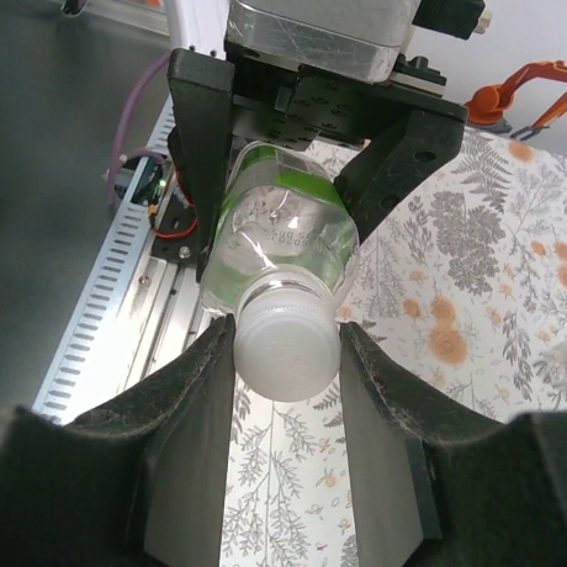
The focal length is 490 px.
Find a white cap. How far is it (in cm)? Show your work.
Pixel: (287, 339)
Endpoints: (287, 287), (287, 401)
Apparent size = 401 - 287 = 114 px
Physical size ≈ 3.6 cm
Depth = focal length × physical size / apparent size = 490 × 3.6 / 114 = 15.5 cm
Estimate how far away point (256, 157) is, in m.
0.219
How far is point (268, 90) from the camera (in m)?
0.196
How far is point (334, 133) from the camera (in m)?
0.215
